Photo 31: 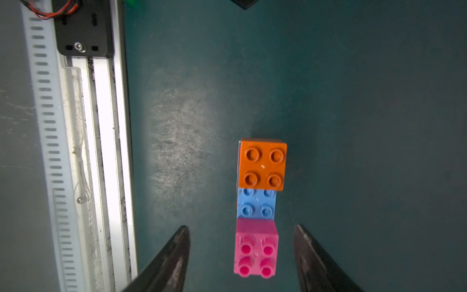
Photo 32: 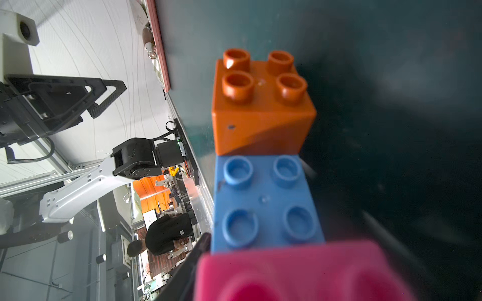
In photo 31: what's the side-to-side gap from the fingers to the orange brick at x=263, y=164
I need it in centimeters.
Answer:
Right: 2 centimetres
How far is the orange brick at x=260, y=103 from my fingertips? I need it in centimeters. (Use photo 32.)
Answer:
Roughly 7 centimetres
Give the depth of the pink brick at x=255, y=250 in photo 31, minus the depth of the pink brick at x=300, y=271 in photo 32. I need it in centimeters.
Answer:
8 centimetres
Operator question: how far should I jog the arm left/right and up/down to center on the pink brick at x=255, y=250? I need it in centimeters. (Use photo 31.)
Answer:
Right: 1 centimetre; down: 3 centimetres
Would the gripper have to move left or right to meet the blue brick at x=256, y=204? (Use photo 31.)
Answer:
Right
